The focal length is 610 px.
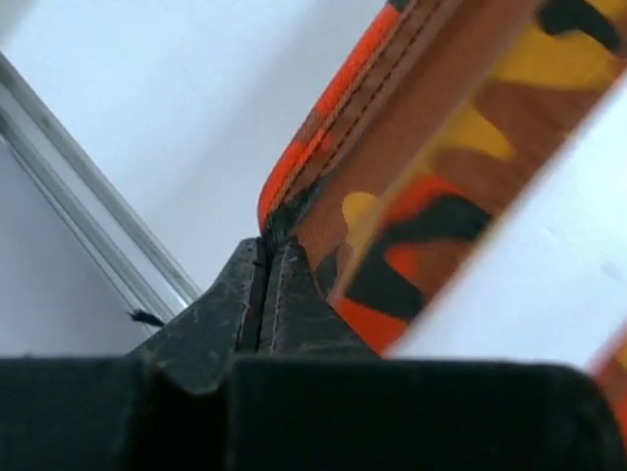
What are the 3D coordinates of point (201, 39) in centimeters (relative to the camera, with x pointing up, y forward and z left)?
(9.9, 30.0, 5.6)

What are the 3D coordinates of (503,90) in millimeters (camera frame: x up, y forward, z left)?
(61, 256, -80)

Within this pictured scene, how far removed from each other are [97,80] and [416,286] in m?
0.20

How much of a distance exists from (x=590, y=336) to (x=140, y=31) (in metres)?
0.26

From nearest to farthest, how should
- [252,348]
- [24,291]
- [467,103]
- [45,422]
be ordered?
[45,422] < [252,348] < [467,103] < [24,291]

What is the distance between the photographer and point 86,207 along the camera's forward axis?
0.34 meters

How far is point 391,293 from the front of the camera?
0.28 m

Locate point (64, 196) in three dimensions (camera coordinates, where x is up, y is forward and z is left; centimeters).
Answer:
(2.2, 34.5, 14.2)

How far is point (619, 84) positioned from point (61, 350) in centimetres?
28.6

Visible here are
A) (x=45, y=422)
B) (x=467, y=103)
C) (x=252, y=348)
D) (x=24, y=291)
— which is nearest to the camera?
(x=45, y=422)

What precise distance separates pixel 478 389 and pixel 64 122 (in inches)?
13.14

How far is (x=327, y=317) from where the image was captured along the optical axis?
9.7 centimetres

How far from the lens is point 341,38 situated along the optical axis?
284 millimetres

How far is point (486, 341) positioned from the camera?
0.939 ft

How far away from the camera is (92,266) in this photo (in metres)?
0.35

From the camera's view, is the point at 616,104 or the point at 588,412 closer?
the point at 588,412

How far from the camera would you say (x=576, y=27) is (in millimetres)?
249

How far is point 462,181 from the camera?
267 millimetres

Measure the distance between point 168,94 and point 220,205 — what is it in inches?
2.51

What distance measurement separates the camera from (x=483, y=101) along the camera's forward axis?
257 millimetres

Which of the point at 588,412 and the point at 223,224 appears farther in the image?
the point at 223,224

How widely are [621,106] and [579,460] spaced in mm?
263

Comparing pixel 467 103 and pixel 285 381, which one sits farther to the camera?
pixel 467 103
